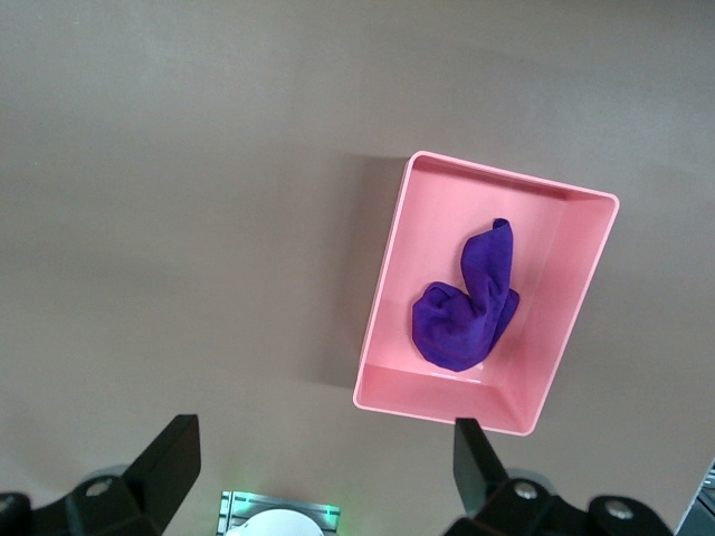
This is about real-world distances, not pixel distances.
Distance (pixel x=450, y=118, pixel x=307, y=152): 18.5 cm
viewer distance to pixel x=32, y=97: 52.5 cm
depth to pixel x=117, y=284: 59.6 cm
